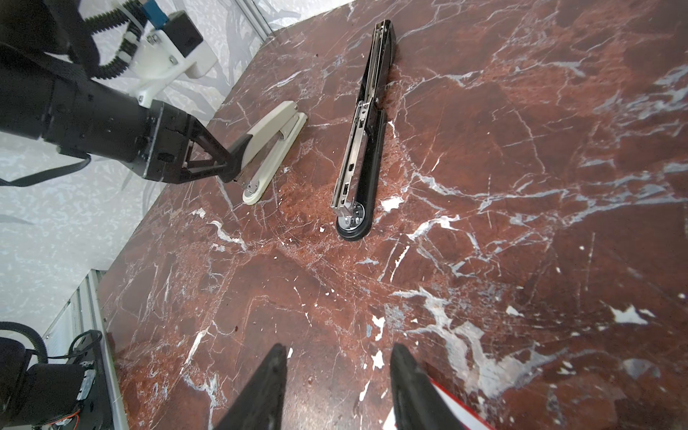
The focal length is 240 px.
Camera distance of the stapler at (352, 205)?
1: 0.222 m
2: 0.126 m
3: 0.072 m
=> 1
do i go right to grab the stapler at (352, 205)?
1: No
2: Yes
=> 2
